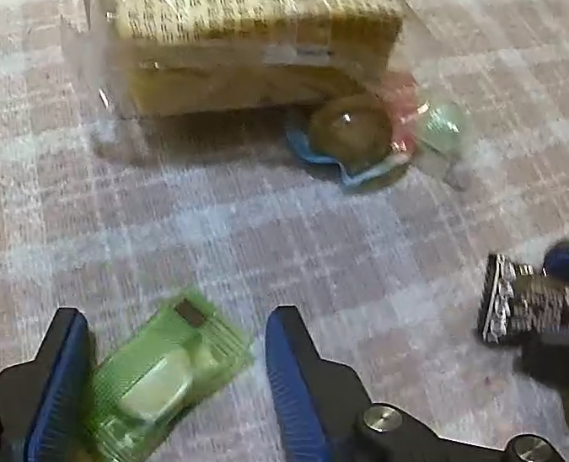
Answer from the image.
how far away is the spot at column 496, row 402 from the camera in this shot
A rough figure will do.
It's roughly 13 centimetres from the lens.
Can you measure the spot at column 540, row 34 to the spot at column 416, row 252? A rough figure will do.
Approximately 14 centimetres.
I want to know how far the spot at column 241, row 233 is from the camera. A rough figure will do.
I'd say 14 centimetres.
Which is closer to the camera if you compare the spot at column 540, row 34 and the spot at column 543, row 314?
The closer one is the spot at column 543, row 314.
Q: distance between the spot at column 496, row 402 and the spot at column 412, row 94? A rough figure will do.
roughly 10 centimetres
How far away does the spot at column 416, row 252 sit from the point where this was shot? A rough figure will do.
About 15 centimetres from the camera.
